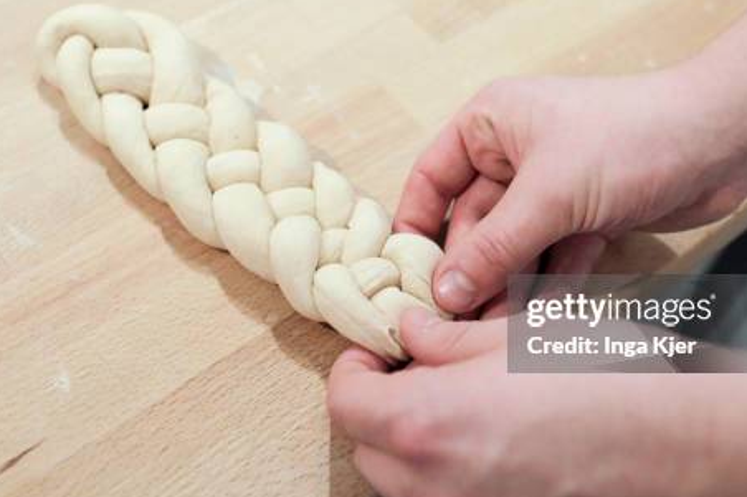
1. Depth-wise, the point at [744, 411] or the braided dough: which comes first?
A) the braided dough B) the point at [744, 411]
B)
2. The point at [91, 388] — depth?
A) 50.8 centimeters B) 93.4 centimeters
A)
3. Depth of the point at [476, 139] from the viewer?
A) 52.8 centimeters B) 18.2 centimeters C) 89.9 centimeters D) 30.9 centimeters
A)
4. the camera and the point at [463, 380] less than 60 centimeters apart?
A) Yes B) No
A)
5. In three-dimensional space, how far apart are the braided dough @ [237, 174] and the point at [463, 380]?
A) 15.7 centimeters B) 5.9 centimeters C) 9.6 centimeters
A)
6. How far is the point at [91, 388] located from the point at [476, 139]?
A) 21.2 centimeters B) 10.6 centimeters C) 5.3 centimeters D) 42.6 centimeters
A)
